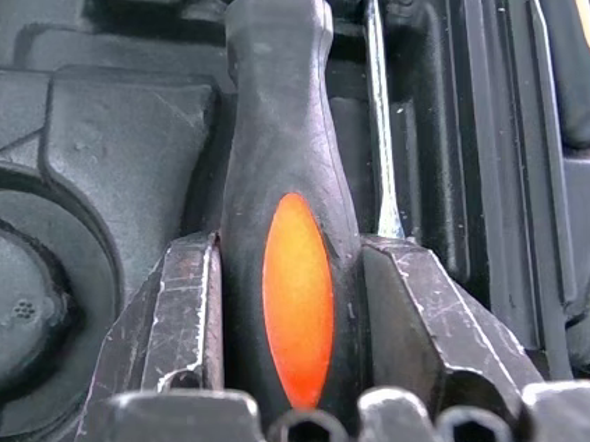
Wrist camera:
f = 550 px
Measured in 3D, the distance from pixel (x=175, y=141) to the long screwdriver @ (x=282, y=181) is 0.033 m.
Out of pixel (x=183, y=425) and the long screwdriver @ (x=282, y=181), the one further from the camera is the long screwdriver @ (x=282, y=181).
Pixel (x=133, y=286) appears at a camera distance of 0.100 m.
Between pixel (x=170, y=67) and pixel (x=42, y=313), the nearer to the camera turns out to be pixel (x=42, y=313).
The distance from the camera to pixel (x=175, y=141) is 0.109 m.
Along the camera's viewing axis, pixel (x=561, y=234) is 0.120 m out.
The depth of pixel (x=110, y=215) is 0.102 m.
